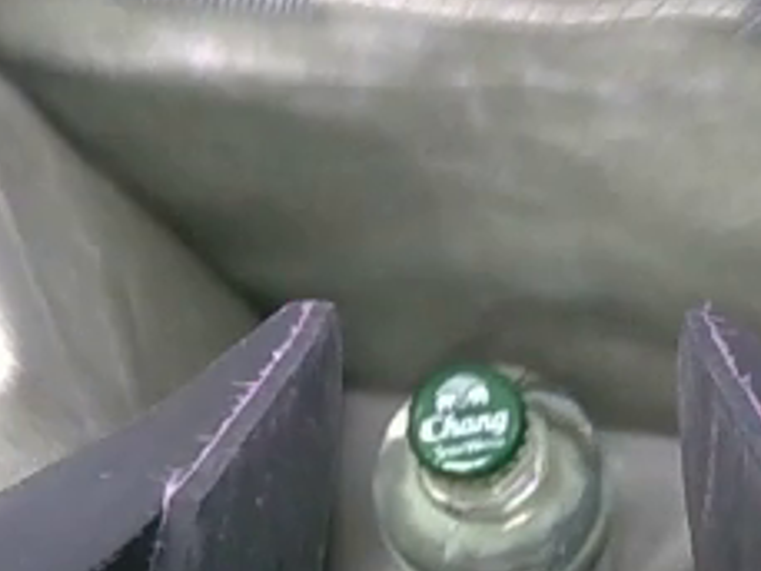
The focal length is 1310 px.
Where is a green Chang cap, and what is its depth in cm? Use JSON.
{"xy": [470, 406], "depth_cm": 29.0}
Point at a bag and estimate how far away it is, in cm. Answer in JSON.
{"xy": [197, 78], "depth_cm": 24.6}
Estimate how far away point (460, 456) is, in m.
0.287
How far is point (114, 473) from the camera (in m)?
0.094
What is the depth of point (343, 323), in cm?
37.8
